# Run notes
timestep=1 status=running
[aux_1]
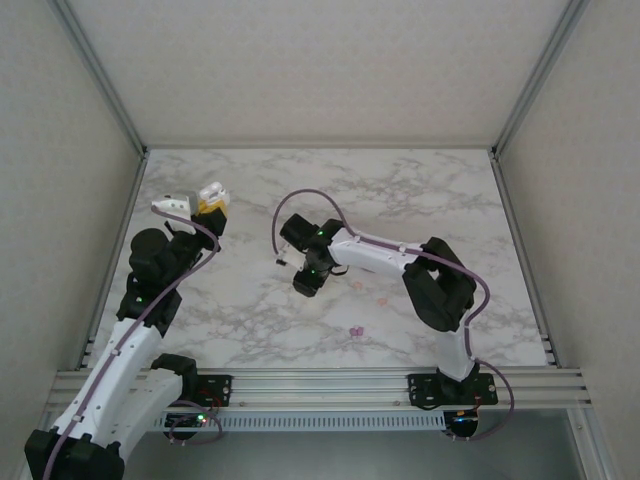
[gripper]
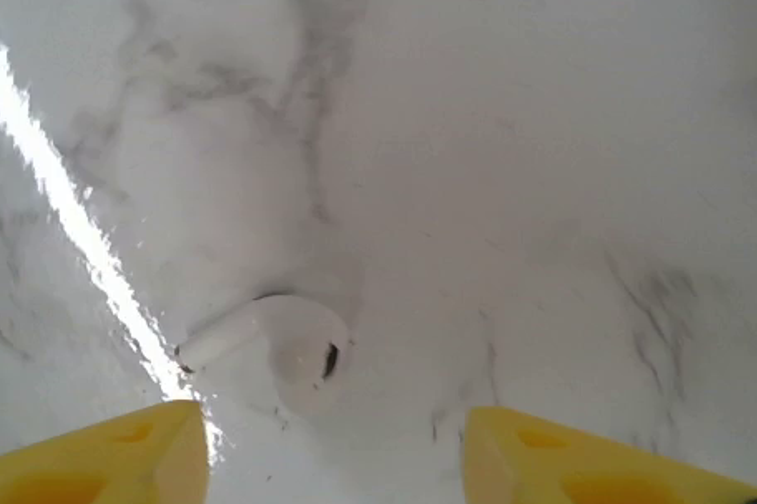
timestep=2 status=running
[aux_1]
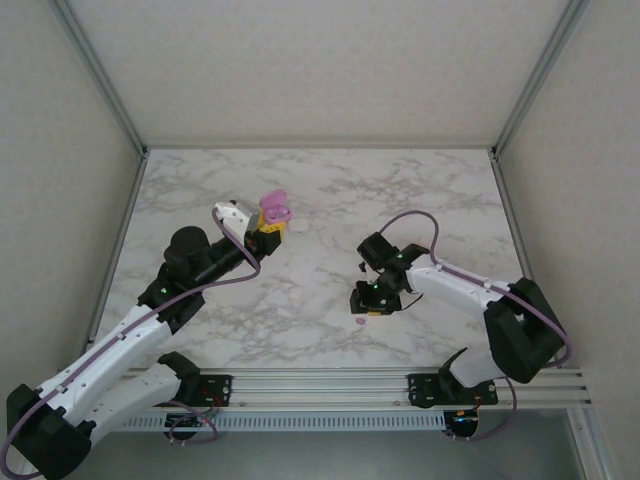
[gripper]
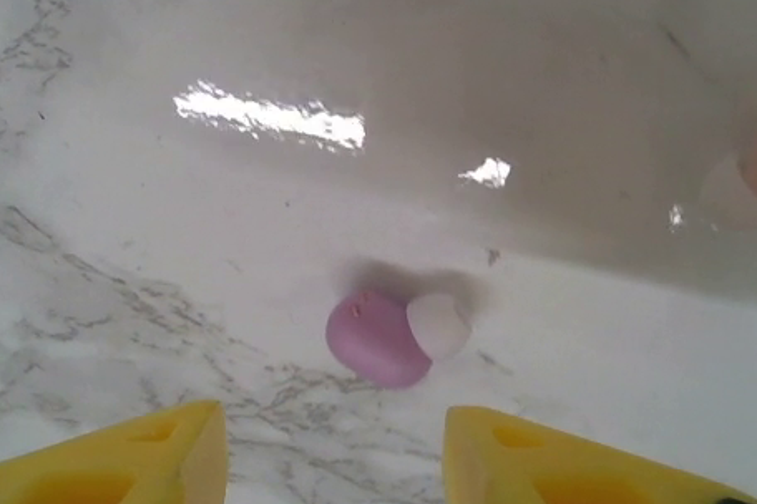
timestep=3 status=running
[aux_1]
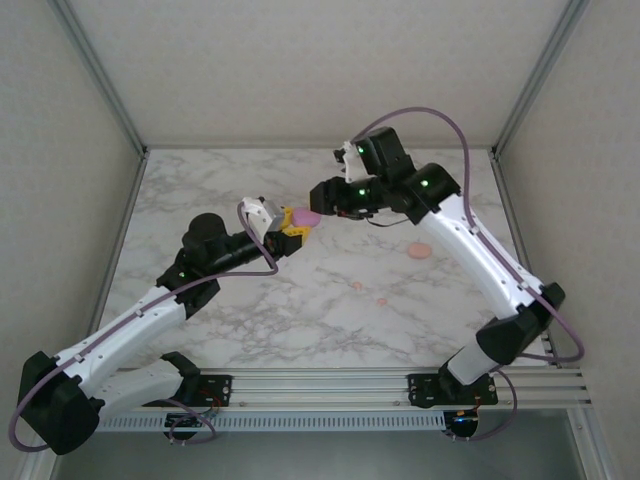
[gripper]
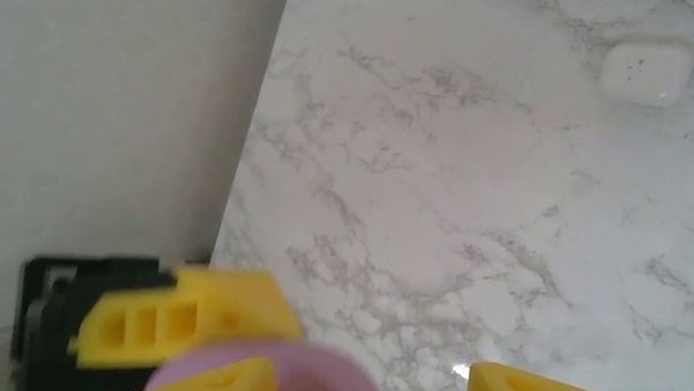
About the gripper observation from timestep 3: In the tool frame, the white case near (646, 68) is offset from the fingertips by 0.200 m right, 0.018 m up and 0.275 m forward.
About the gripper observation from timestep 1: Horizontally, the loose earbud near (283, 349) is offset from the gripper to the left.
